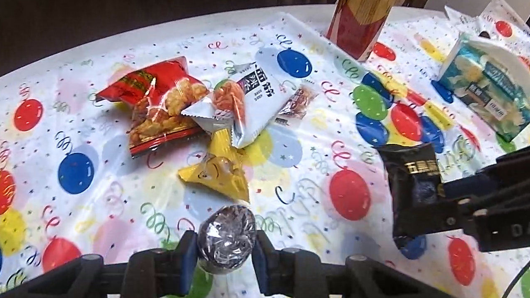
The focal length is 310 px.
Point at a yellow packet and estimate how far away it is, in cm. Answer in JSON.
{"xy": [220, 171], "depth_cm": 24.5}
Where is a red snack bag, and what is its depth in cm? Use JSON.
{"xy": [157, 91], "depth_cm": 25.1}
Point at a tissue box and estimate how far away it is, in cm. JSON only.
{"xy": [480, 70], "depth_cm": 30.5}
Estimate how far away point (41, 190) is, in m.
0.26
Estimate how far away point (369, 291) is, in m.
0.07
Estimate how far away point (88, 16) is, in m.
1.56
